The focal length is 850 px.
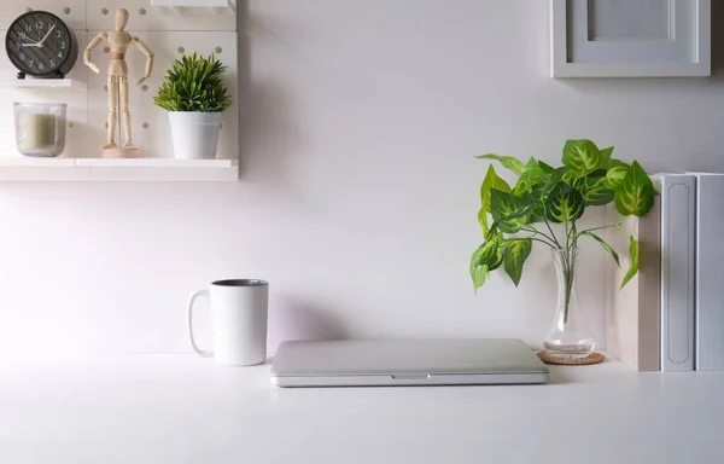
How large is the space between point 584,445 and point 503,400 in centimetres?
19

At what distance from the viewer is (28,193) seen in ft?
4.52

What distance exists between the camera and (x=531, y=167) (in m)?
1.33

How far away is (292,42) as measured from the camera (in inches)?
54.6

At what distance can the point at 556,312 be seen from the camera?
52.6 inches

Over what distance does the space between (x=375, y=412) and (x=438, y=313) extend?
1.32 ft

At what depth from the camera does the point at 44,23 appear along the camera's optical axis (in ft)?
4.34

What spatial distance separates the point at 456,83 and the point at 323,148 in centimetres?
24

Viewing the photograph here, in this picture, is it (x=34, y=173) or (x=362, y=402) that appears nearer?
(x=362, y=402)

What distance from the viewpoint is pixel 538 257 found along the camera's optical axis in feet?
4.66

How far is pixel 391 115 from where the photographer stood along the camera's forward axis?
140 centimetres

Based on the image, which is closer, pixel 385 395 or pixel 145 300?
pixel 385 395

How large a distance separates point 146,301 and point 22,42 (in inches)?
17.7

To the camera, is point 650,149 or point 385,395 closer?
point 385,395

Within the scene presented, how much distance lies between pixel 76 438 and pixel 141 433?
70 millimetres

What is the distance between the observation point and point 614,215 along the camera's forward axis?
138 cm

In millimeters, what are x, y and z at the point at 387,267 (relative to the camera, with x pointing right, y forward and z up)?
(43, 1414, -59)

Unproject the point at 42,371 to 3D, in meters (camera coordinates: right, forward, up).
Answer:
(-0.48, 1.28, -0.21)

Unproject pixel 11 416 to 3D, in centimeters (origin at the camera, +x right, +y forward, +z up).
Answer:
(-42, 103, -22)

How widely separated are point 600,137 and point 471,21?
288 mm

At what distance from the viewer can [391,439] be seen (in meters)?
0.94
